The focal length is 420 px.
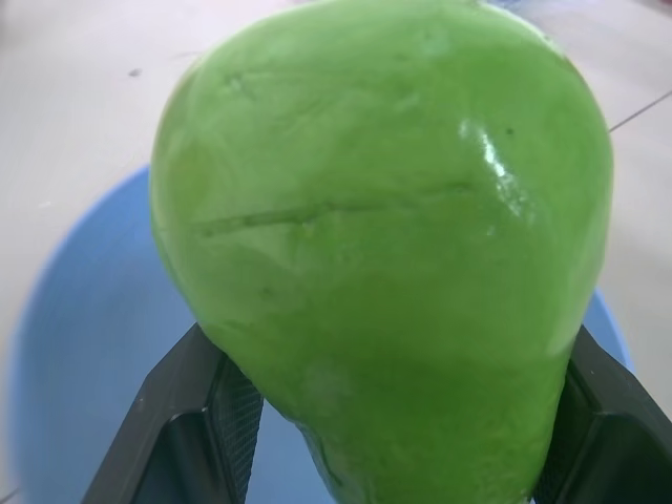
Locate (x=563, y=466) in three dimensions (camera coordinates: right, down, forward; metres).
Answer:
(0.034, 0.032, 0.061)

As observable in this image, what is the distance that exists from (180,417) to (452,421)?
38 millimetres

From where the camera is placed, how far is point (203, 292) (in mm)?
59

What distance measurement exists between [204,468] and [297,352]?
0.025 metres

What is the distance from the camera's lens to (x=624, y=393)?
2.41 inches

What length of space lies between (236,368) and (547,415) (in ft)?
0.159

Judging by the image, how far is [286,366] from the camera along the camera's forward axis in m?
0.058

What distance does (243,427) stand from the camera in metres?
0.072

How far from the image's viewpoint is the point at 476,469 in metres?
0.057

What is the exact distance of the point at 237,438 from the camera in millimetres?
70

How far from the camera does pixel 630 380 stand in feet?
0.208

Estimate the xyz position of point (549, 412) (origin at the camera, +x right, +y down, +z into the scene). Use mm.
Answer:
(32, 24, 61)

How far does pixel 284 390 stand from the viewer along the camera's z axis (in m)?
0.060

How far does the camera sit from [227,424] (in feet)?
0.215

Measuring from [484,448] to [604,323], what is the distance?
13.1 cm

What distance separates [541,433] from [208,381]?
5.0 cm

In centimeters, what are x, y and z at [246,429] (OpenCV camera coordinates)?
(-1.6, 3.2, 7.4)

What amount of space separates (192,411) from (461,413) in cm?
3.7
